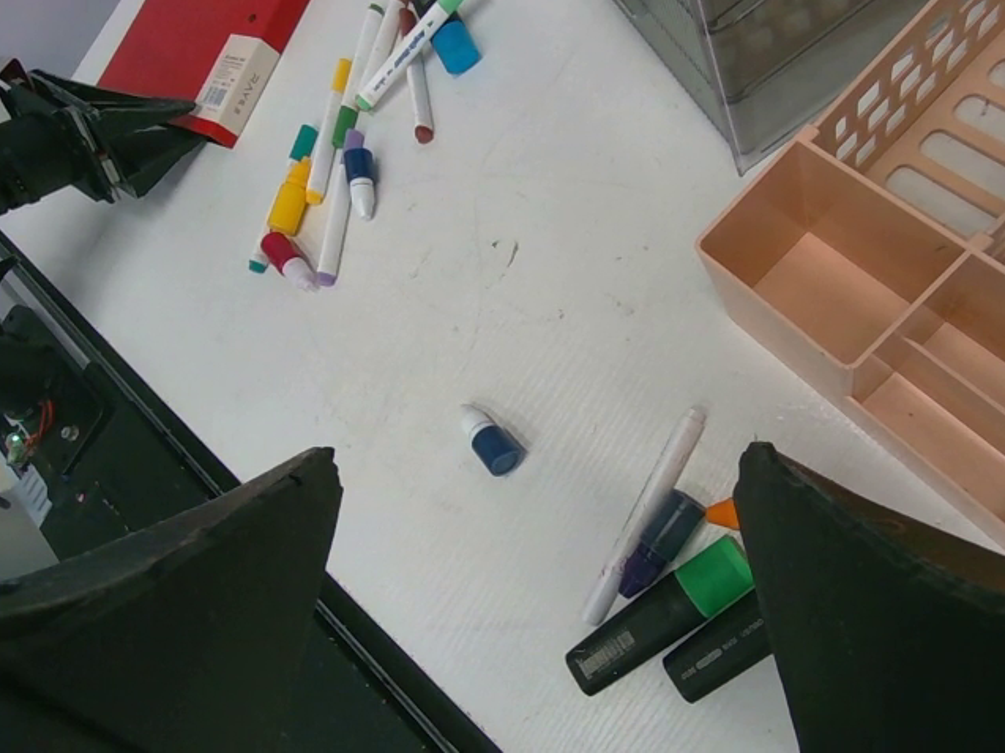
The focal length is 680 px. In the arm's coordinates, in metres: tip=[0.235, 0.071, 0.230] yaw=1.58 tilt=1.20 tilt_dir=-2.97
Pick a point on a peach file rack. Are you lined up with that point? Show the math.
Peach file rack: at (956, 254)
Going straight down, the gripper lands at: (714, 528)
Error right in the picture ≈ 0.112 m
Error up in the picture ≈ 0.092 m
Picture right, in the arm's axes = (cos(yaw), sin(yaw)) = (cos(1.58), sin(1.58)) = (-0.009, 1.000)
Picture up, in the arm's axes = (-sin(yaw), cos(yaw)) = (-1.000, -0.009)
Move = error right · picture right + error up · picture up = 0.112 · (-0.009, 1.000) + 0.092 · (-1.000, -0.009) = (-0.093, 0.111) m
New position = tip + move = (0.235, 0.071) + (-0.093, 0.111) = (0.142, 0.182) m
Length of the move = √((-0.093)² + 0.111²) = 0.145 m
Lined up (within 0.02 m)? 0.145 ≥ 0.02, so no
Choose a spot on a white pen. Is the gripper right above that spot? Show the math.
White pen: at (682, 441)
Going straight down, the gripper lands at: (714, 528)
Error right in the picture ≈ -0.013 m
Error up in the picture ≈ 0.045 m
Picture right, in the arm's axes = (cos(yaw), sin(yaw)) = (cos(1.58), sin(1.58)) = (-0.009, 1.000)
Picture up, in the arm's axes = (-sin(yaw), cos(yaw)) = (-1.000, -0.009)
Move = error right · picture right + error up · picture up = -0.013 · (-0.009, 1.000) + 0.045 · (-1.000, -0.009) = (-0.045, -0.013) m
New position = tip + move = (0.235, 0.071) + (-0.045, -0.013) = (0.190, 0.058) m
Length of the move = √((-0.045)² + (-0.013)²) = 0.047 m
Lined up (within 0.02 m)? 0.047 ≥ 0.02, so no
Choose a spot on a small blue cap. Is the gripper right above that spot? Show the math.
Small blue cap: at (455, 46)
Going straight down, the gripper lands at: (714, 528)
Error right in the picture ≈ -0.151 m
Error up in the picture ≈ 0.335 m
Picture right, in the arm's axes = (cos(yaw), sin(yaw)) = (cos(1.58), sin(1.58)) = (-0.009, 1.000)
Picture up, in the arm's axes = (-sin(yaw), cos(yaw)) = (-1.000, -0.009)
Move = error right · picture right + error up · picture up = -0.151 · (-0.009, 1.000) + 0.335 · (-1.000, -0.009) = (-0.334, -0.154) m
New position = tip + move = (0.235, 0.071) + (-0.334, -0.154) = (-0.099, -0.083) m
Length of the move = √((-0.334)² + (-0.154)²) = 0.368 m
Lined up (within 0.02 m)? 0.368 ≥ 0.02, so no
